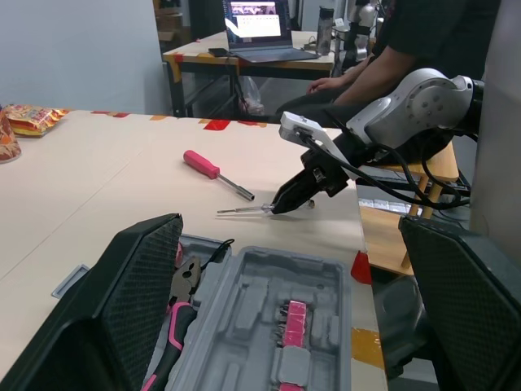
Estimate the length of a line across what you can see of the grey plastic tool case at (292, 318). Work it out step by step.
Real size ≈ 14.1 cm
Endpoints: (196, 318), (350, 318)
Apparent size = 350 − 196 = 154 px
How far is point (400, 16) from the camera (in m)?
0.83
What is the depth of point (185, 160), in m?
0.55
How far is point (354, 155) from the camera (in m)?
0.39
